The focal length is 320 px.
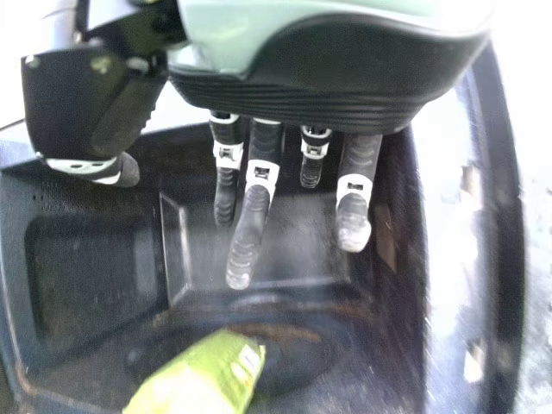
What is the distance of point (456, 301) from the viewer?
0.142 metres

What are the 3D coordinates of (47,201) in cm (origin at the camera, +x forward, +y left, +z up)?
(24.7, 22.8, -1.5)

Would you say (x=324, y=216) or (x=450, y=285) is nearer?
(x=450, y=285)

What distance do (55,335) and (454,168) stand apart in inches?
13.95

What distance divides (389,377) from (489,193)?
15.7 cm

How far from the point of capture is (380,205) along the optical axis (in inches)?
11.44

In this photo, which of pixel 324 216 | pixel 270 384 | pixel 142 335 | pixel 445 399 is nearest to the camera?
pixel 445 399

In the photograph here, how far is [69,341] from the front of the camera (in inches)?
9.70

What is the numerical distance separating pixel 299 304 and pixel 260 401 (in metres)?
0.245

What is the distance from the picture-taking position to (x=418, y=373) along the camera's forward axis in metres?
0.158

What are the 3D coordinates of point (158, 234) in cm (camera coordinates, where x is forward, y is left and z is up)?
(45.7, 19.8, -7.4)

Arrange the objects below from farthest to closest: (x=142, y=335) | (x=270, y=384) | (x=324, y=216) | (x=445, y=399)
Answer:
(x=324, y=216), (x=142, y=335), (x=270, y=384), (x=445, y=399)

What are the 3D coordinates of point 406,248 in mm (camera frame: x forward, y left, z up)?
(194, -78, -41)

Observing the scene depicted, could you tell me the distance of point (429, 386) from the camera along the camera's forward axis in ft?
0.458

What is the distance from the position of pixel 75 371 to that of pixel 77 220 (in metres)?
0.158

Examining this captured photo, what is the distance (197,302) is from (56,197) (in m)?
0.280

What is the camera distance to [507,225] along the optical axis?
0.128m

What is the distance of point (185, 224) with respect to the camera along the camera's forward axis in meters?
0.485

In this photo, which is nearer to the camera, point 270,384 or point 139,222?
point 270,384

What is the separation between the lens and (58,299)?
25.1 centimetres

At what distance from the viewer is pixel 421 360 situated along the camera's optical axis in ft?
0.495

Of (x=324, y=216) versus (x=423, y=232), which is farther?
(x=324, y=216)

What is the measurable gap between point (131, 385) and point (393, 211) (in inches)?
10.04
